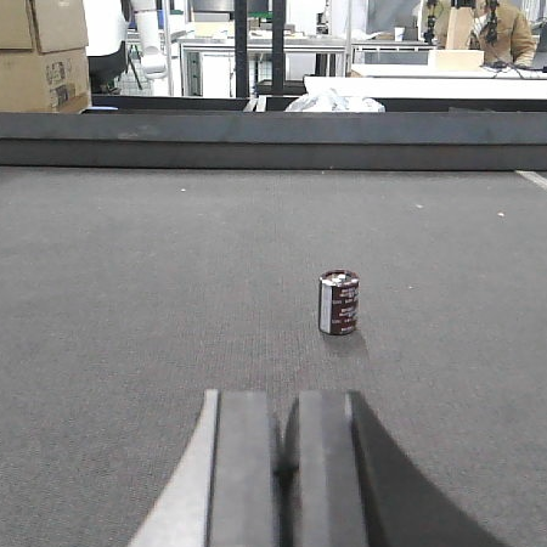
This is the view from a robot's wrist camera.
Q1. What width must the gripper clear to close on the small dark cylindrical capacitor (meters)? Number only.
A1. 0.029

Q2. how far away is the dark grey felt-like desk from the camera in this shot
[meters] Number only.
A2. 0.482

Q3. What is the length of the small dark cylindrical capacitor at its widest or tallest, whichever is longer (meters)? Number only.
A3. 0.050

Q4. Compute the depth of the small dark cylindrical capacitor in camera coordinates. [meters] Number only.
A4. 0.443

